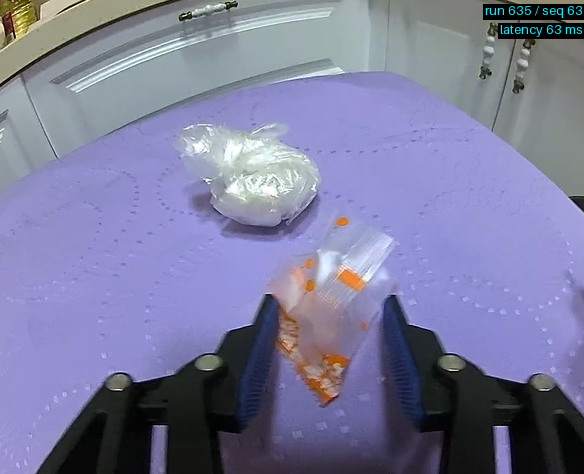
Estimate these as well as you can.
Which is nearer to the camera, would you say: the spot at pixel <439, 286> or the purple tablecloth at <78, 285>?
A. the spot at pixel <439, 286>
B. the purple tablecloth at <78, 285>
A
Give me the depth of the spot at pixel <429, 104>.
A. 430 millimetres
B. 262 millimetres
B
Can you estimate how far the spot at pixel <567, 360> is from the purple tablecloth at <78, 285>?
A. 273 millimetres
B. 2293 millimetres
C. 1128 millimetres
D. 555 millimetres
A
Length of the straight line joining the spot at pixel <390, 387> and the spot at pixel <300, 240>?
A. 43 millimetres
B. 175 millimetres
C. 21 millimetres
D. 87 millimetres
D
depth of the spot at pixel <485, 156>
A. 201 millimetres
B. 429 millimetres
A
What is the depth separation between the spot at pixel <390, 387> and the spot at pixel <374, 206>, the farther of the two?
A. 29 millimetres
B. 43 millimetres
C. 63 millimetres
C
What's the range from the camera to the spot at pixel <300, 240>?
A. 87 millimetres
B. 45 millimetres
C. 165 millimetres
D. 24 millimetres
C
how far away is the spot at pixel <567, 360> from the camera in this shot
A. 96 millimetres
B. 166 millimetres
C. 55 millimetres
A
